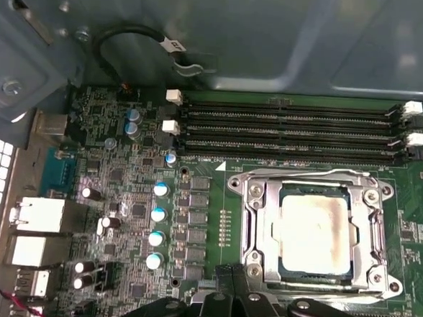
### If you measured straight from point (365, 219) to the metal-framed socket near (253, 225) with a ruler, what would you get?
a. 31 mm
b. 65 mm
b

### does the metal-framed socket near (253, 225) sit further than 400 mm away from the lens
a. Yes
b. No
b

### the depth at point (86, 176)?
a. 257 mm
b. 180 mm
b

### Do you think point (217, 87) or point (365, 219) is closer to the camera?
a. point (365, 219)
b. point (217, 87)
a

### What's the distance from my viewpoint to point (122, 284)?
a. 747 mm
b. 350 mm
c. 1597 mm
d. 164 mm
d

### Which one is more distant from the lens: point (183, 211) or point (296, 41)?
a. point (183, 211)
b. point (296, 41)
a

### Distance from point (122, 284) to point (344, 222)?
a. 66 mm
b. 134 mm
b

